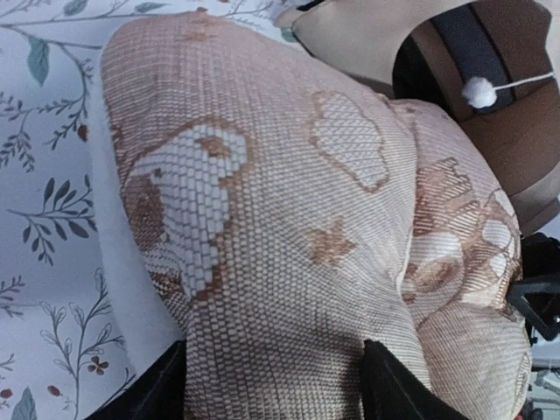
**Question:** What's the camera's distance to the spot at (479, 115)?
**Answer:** Maybe 53.7cm.

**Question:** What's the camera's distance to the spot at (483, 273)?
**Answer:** Maybe 16.9cm.

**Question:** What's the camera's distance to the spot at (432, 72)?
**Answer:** Maybe 53.6cm.

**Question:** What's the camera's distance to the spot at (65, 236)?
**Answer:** Maybe 13.5cm.

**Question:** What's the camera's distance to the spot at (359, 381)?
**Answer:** Maybe 8.6cm.

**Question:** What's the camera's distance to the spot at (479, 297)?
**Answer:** Maybe 16.7cm.

